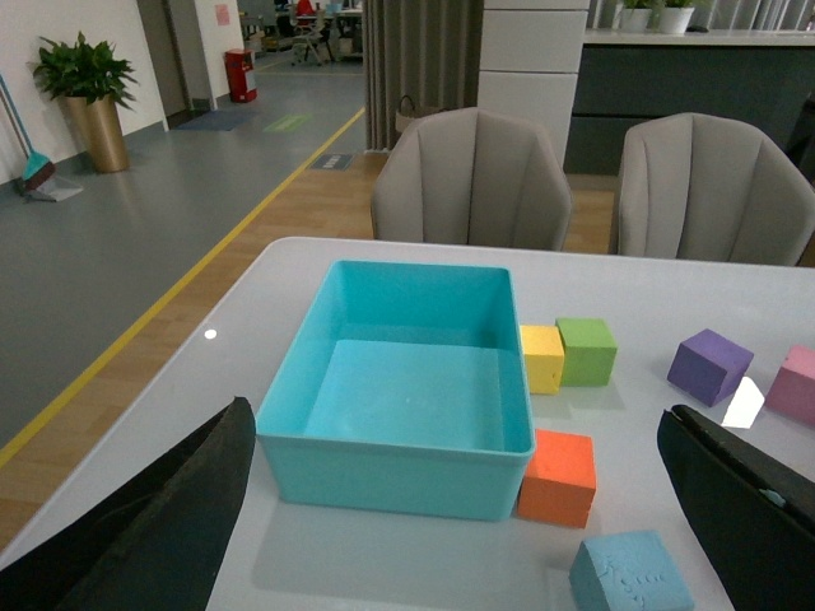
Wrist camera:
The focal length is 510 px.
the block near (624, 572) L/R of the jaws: Right.
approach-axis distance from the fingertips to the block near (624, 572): 143 millimetres.
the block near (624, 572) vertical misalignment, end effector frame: Down: 274 millimetres.
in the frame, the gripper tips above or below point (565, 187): Below.
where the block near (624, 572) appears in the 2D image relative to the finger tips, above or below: Below.
